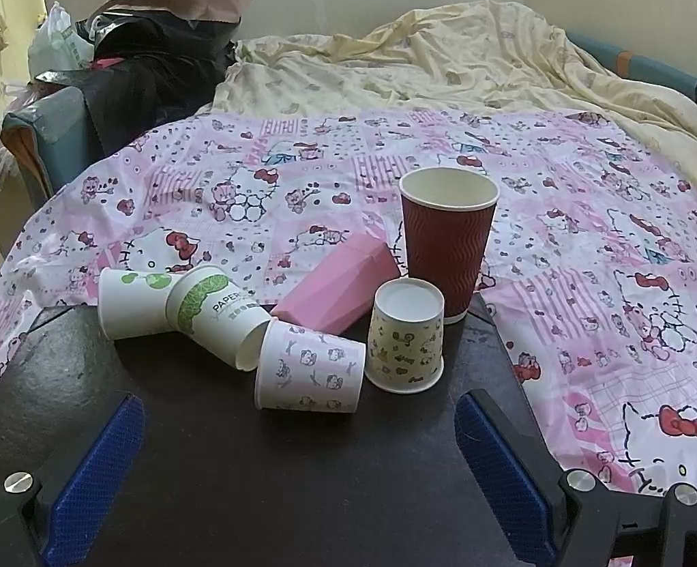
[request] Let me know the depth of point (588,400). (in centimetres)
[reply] 30.1
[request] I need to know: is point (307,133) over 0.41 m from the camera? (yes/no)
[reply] Yes.
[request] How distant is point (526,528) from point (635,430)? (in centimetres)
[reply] 28.3
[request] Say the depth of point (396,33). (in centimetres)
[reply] 130.1
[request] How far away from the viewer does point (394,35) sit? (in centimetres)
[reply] 130.6
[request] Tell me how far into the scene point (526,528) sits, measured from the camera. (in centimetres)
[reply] 7.0
